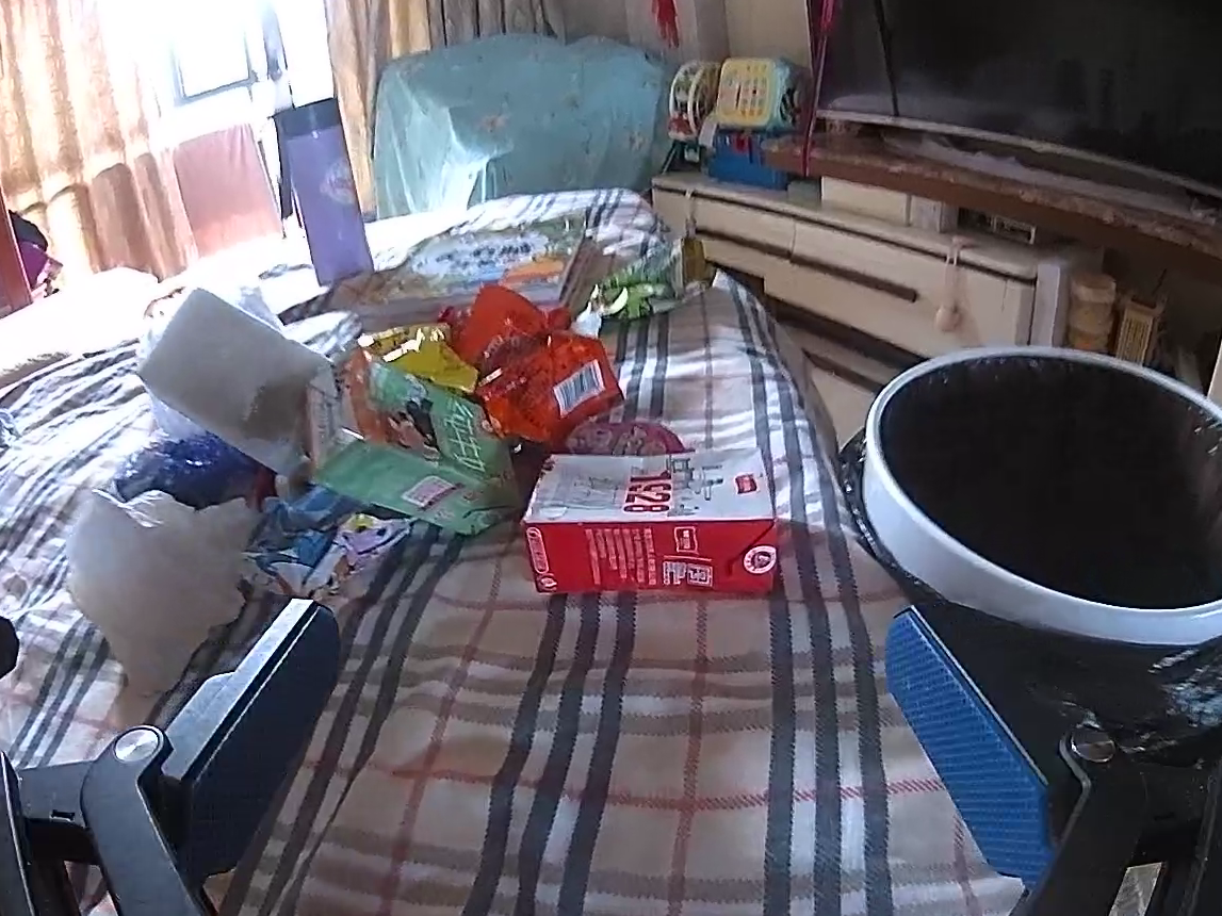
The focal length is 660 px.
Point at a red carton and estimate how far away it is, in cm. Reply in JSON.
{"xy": [654, 527], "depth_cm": 21.4}
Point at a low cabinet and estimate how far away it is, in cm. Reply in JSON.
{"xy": [894, 282], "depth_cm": 119.6}
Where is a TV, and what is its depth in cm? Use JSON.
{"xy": [1075, 5], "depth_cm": 77.1}
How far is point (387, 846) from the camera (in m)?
0.15
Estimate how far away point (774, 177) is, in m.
1.49
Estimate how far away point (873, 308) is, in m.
1.27
